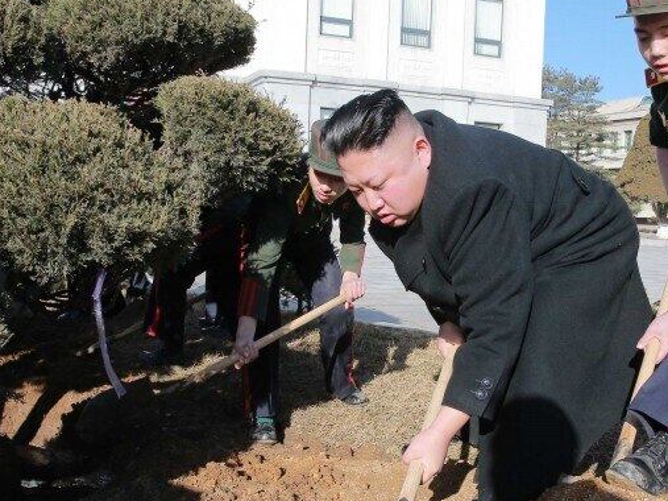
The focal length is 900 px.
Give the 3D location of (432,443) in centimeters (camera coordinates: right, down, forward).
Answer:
(28, 55, 255)

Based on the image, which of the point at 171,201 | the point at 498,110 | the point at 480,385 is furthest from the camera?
the point at 498,110

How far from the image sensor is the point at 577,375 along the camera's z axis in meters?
3.03

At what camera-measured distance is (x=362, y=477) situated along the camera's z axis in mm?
4012

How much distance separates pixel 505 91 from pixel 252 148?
75.3 feet

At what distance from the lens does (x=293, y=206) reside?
15.1 feet

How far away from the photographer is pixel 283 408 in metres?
5.54

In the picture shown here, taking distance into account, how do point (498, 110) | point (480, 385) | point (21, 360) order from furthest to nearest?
point (498, 110) → point (21, 360) → point (480, 385)

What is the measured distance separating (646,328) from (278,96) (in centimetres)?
2032

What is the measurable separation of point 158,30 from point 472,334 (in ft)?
7.63

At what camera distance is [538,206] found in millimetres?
2838

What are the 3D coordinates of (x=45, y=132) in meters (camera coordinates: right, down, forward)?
(-1.03, -0.42, 3.28)

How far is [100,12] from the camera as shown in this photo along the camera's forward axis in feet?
13.4

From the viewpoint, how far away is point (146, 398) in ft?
16.4

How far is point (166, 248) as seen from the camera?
143 inches

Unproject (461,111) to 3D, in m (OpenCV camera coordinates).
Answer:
(3.58, -3.88, 25.21)

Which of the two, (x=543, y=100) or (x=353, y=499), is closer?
(x=353, y=499)

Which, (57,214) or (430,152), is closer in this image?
(430,152)

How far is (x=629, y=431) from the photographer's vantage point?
3313 mm

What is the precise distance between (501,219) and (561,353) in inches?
27.2

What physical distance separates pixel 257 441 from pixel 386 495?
1082mm

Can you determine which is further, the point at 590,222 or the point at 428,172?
the point at 590,222

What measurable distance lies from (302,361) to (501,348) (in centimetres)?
440
